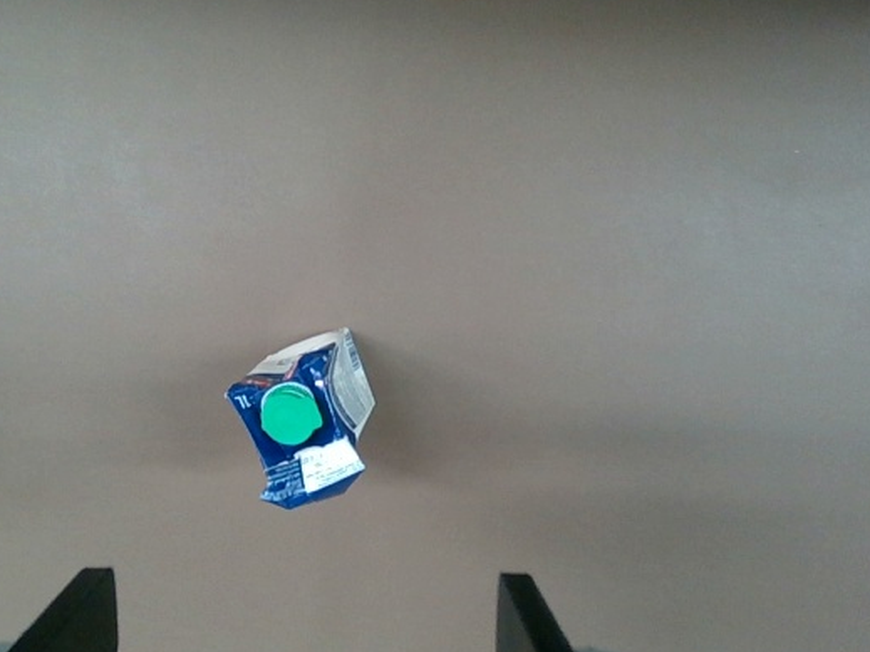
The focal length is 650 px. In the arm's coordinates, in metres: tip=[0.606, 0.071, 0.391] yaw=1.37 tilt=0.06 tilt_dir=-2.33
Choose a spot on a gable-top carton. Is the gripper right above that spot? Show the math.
Gable-top carton: pixel (302, 423)
Spot straight below the gripper: (358, 395)
Error right in the image ≈ -0.026 m
Error up in the image ≈ 0.005 m, after correcting for the viewing angle (in raw pixels, the point is below the landing spot)
Image right, in the arm's axes = (cos(yaw), sin(yaw)) = (cos(1.37), sin(1.37)) = (0.199, 0.980)
Image up, in the arm's axes = (-sin(yaw), cos(yaw)) = (-0.980, 0.199)
Move = error right × image right + error up × image up = -0.026 × (0.199, 0.980) + 0.005 × (-0.980, 0.199) = (-0.010, -0.024) m
Target = tip + move = (0.606, 0.071) + (-0.010, -0.024) = (0.596, 0.047) m
Length of the move = √((-0.010)² + (-0.024)²) = 0.026 m
Lined up (within 0.02 m)? 0.026 ≥ 0.02, so no
